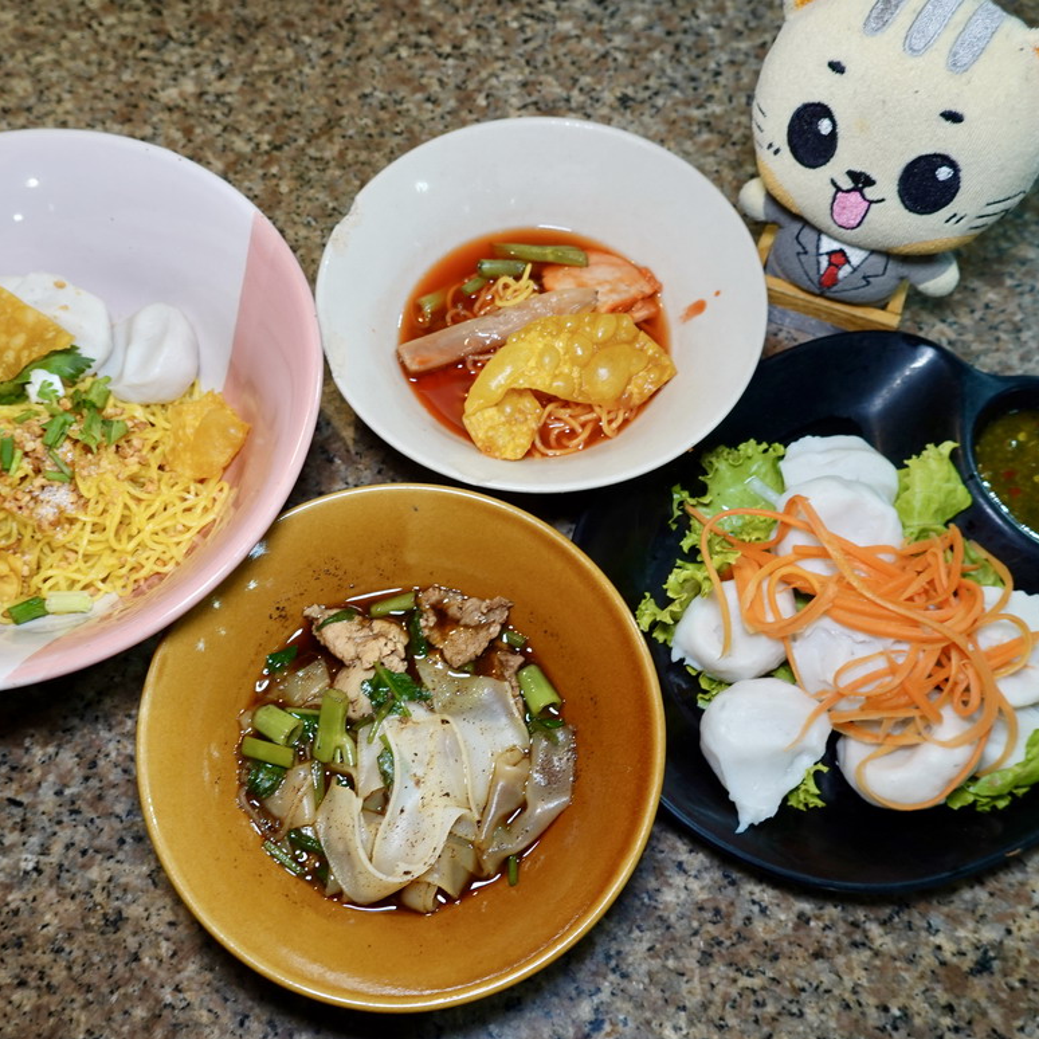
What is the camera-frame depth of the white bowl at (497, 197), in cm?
43.9
